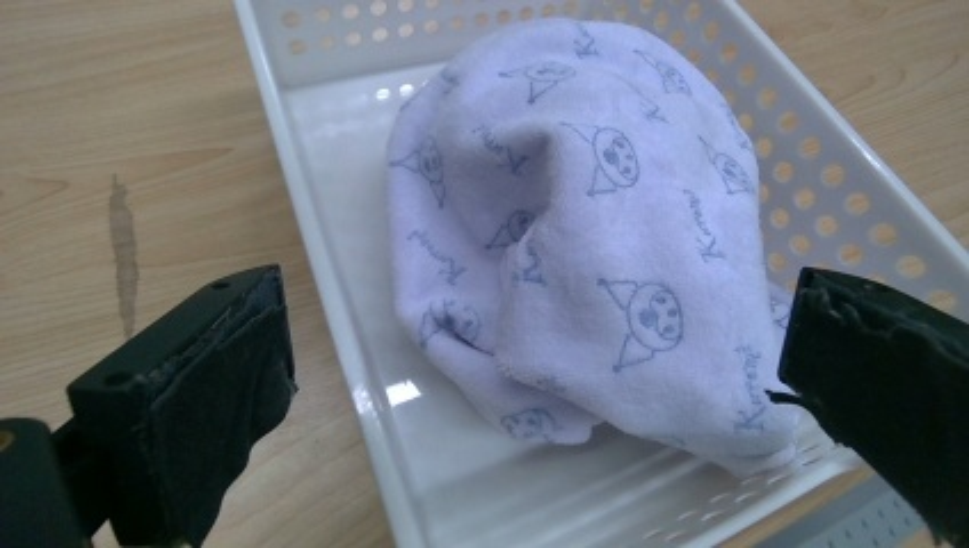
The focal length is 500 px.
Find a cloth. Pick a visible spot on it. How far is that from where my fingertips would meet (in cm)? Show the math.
Where the fingertips would meet: at (528, 283), depth ≈ 11.2 cm
Cloth: at (579, 277), depth ≈ 14.5 cm
Forward = object depth - fingertip depth = 14.5 - 11.2 = 3.3 cm
Right of the fingertips ≈ 1.8 cm
Down from the fingertips ≈ -0.1 cm
Straight-line distance = √(forward² + right² + down²) = √(3.3² + 1.8² + (-0.1)²) = 3.8 cm
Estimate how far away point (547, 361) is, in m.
0.14
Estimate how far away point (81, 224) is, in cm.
21.8
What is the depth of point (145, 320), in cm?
20.3
